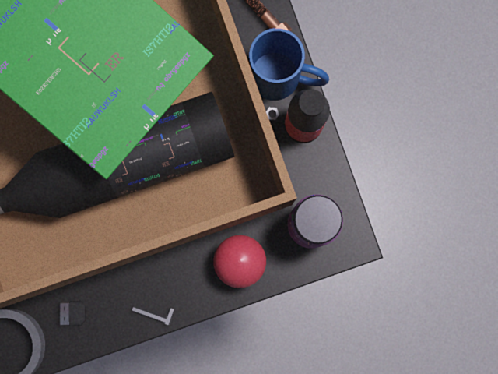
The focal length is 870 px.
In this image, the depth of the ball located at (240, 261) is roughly 106.8 cm.
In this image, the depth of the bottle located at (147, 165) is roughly 106.2 cm.
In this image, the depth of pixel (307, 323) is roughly 204.8 cm.
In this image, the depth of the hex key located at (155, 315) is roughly 112.1 cm.
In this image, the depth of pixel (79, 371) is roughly 203.7 cm.
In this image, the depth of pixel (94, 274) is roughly 112.2 cm.
